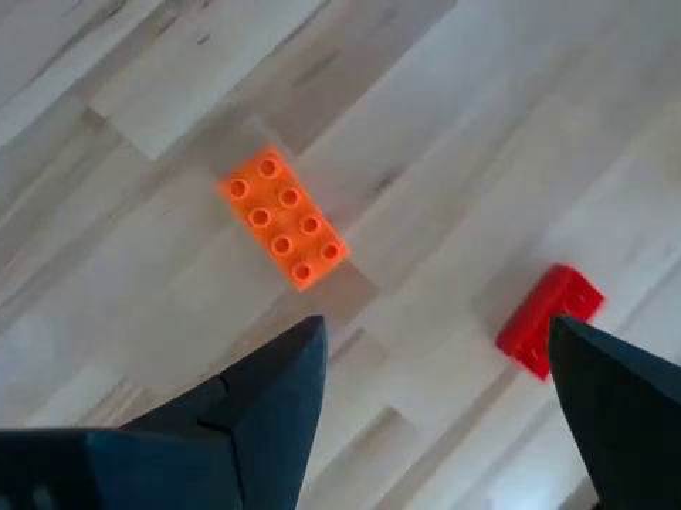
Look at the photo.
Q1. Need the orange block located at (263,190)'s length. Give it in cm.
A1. about 6.3 cm

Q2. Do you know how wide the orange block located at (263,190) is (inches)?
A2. about 1.2 in

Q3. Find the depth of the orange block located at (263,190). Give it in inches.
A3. about 8.2 in

